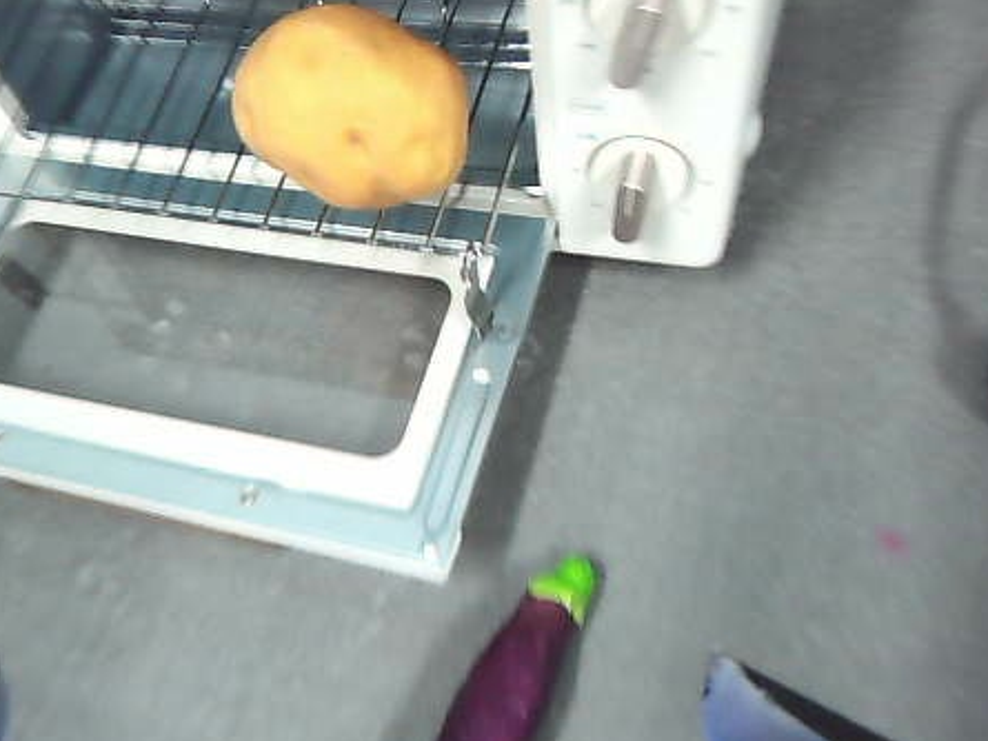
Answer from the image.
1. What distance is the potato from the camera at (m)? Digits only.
0.329
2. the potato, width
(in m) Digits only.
0.085
